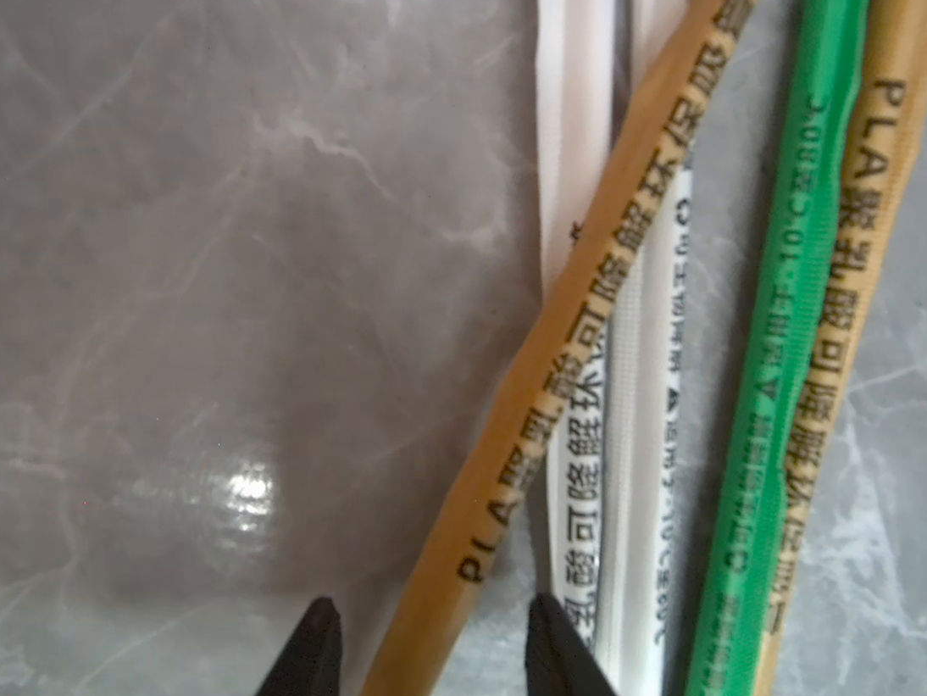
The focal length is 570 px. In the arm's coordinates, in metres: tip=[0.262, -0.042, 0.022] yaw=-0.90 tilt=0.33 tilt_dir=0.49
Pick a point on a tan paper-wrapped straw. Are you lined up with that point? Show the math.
Tan paper-wrapped straw: at (610, 245)
Where the gripper would land: (442, 627)
Gap right in the picture ~ 0.025 m
Gap up in the picture ~ 0.059 m
Picture right, in the arm's axes = (cos(yaw), sin(yaw)) = (cos(-0.90), sin(-0.90)) = (0.622, -0.783)
Picture up, in the arm's axes = (-sin(yaw), cos(yaw)) = (0.783, 0.622)
Move = gap right * picture right + gap up * picture up = 0.025 * (0.622, -0.783) + 0.059 * (0.783, 0.622) = (0.062, 0.017) m
Goal = tip + move = (0.262, -0.042) + (0.062, 0.017) = (0.324, -0.025) m
Distance to move = sqrt(0.062**2 + 0.017**2) = 0.064 m
Lined up (within 0.02 m)? 0.064 >= 0.02, so no
